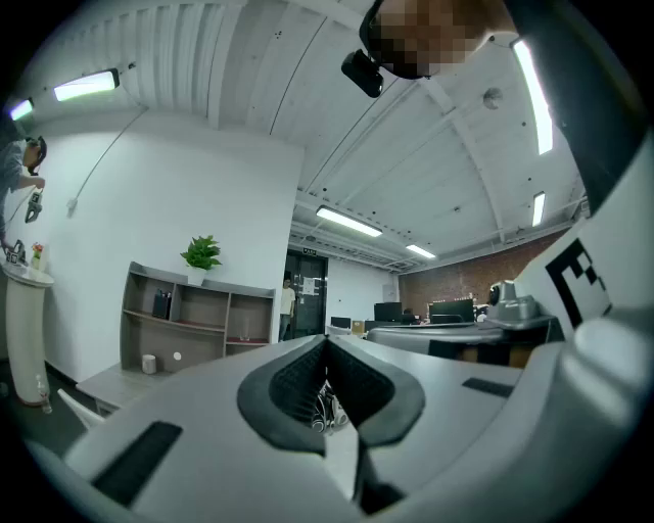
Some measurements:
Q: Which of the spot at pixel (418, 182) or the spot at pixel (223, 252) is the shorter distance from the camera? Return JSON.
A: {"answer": "spot at pixel (223, 252)"}
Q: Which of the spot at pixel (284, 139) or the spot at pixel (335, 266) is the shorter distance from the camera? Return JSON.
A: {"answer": "spot at pixel (284, 139)"}
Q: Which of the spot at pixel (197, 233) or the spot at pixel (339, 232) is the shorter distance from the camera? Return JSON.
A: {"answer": "spot at pixel (197, 233)"}
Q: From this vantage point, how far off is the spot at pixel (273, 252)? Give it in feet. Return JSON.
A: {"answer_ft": 3.5}
